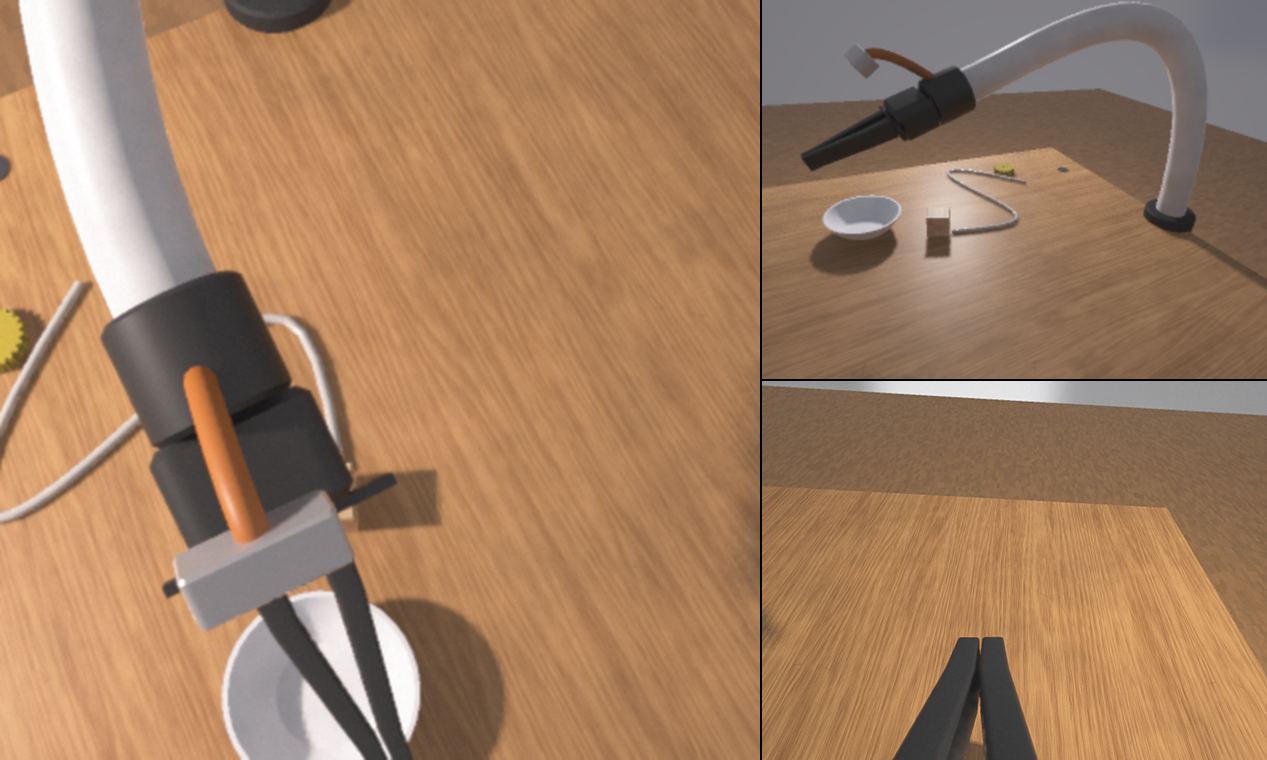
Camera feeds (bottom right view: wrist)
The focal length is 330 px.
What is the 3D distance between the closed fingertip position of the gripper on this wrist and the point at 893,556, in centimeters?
28.7

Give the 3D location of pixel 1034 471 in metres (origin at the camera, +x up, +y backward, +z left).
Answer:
(0.766, -2.586, -0.155)

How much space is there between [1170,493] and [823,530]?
2504 millimetres

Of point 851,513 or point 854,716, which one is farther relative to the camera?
point 851,513

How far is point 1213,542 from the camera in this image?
2.003 metres

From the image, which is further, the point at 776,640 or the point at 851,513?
the point at 851,513

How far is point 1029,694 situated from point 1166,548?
268 mm

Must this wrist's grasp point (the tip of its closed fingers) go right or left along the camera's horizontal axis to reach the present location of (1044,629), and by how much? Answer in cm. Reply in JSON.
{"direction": "right", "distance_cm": 4.1}

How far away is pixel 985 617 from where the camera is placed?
0.323m

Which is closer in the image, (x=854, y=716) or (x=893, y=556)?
(x=854, y=716)

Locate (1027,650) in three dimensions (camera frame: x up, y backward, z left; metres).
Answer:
(-0.072, -0.297, -0.012)

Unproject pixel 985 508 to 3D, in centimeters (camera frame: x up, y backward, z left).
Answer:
(8.7, -46.8, 4.0)

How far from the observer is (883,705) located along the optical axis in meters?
0.254

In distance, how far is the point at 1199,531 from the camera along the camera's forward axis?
6.860ft

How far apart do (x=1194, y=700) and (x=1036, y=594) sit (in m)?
0.167

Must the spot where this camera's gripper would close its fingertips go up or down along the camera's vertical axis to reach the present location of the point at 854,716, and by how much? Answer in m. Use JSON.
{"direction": "down", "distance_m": 0.073}

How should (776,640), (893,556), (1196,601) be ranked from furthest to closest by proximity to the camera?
(893,556) → (1196,601) → (776,640)

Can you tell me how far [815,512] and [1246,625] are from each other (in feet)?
5.744

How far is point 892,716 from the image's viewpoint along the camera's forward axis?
249 mm

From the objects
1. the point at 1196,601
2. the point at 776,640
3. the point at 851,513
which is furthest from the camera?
the point at 851,513

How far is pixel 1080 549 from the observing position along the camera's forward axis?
41.0 centimetres

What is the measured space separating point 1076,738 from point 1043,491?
224.3 centimetres

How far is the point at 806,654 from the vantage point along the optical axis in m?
0.284

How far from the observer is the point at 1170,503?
2.326 meters

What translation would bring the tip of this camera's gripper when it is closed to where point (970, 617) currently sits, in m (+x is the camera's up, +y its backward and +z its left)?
(-0.010, -0.191, 0.029)

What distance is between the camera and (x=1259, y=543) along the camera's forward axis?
2021 mm

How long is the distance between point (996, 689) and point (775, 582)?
1.126 feet
